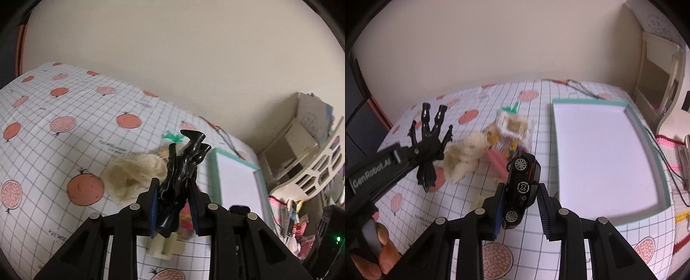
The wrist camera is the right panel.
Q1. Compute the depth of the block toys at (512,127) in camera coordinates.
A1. 30.1 centimeters

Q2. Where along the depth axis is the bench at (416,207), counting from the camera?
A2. 23.4 centimeters

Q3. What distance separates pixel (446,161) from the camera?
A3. 26.0 centimeters

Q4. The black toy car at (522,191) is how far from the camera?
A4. 10.2 centimeters

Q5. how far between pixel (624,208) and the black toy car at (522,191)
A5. 21.6 centimeters

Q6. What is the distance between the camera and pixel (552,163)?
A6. 25.3 centimeters

